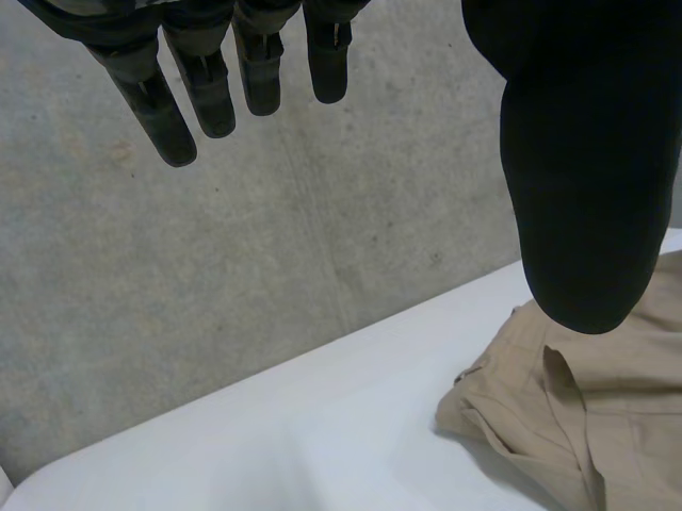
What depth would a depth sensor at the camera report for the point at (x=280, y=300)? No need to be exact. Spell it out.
Seven hundred twenty millimetres
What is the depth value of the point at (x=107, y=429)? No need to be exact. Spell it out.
Six hundred fifty-eight millimetres
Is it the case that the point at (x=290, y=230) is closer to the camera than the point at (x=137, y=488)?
No
